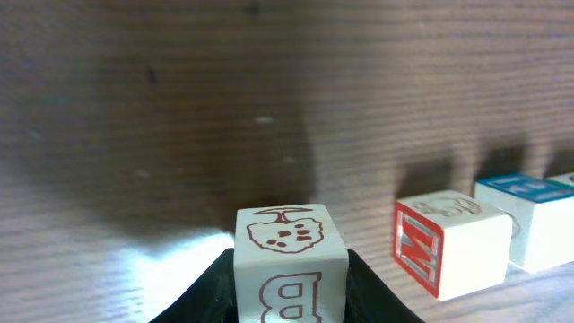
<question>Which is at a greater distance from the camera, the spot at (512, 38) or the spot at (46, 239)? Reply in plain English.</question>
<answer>The spot at (512, 38), it's more distant.</answer>
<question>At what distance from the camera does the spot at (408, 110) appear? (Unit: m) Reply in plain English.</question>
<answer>Depth: 0.120 metres.</answer>
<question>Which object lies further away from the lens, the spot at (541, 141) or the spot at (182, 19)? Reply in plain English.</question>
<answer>The spot at (541, 141) is deeper.</answer>
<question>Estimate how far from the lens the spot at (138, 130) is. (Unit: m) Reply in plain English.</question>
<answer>The camera is 0.093 metres from the spot at (138, 130).</answer>
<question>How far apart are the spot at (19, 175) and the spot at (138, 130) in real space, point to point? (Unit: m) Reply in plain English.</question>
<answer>Estimated: 0.036 metres.</answer>
